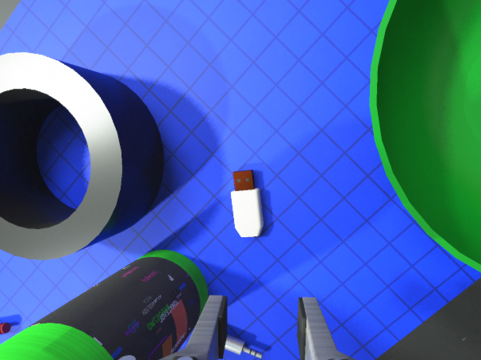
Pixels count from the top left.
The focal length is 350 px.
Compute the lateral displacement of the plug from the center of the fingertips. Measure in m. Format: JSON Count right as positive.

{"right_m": -0.016}

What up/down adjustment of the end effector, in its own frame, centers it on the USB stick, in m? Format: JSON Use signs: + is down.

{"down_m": -0.025}

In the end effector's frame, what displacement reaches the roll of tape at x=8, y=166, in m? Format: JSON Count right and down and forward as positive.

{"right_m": -0.161, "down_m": -0.047, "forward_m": 0.095}

